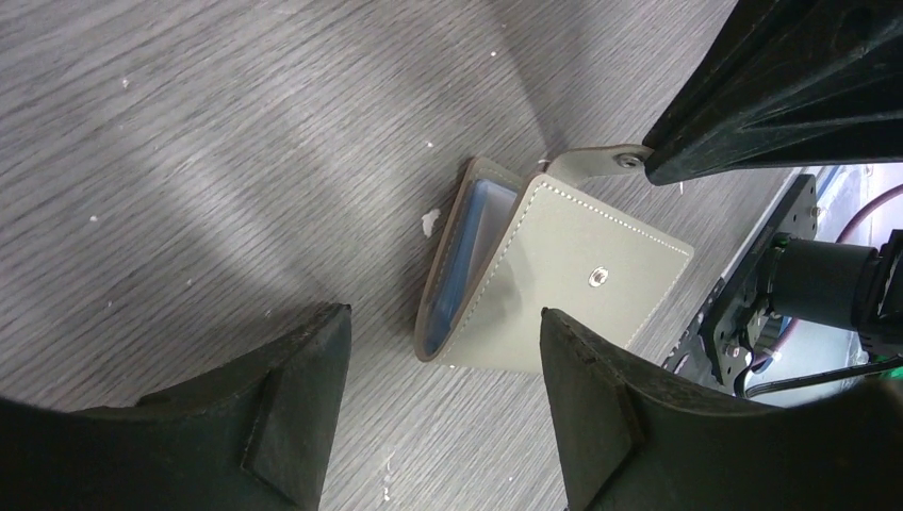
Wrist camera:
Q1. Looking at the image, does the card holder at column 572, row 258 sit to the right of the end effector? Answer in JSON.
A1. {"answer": true}

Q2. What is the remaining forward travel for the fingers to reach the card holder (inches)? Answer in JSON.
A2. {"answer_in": 0.8}

